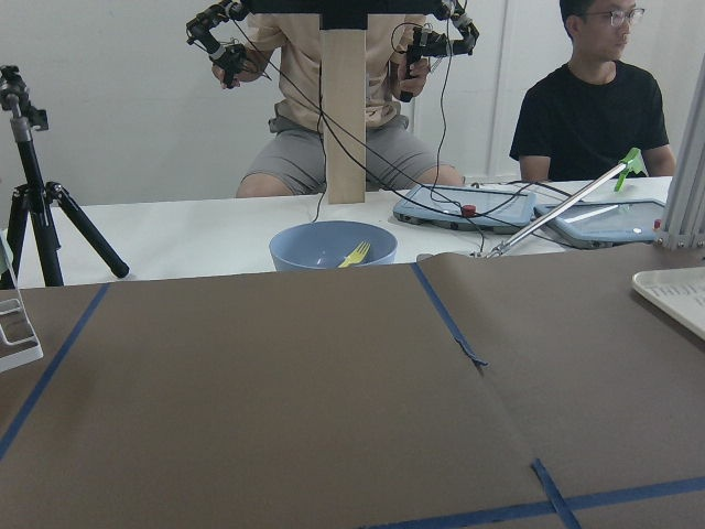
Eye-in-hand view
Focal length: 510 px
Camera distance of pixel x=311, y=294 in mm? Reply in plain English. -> It's about 619 mm away.
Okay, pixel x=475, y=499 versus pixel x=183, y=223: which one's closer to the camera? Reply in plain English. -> Closer: pixel x=475, y=499
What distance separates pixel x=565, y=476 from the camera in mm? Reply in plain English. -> Close to 367 mm.
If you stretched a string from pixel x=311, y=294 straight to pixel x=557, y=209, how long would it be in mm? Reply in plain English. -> My estimate is 666 mm.
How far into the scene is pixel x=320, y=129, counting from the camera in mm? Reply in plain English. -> I'd say 1437 mm.
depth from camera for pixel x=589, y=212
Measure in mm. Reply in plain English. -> I'd estimate 1120 mm.
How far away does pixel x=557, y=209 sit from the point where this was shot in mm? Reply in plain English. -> Maybe 1060 mm.
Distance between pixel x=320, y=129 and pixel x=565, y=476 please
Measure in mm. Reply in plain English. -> Close to 1223 mm.
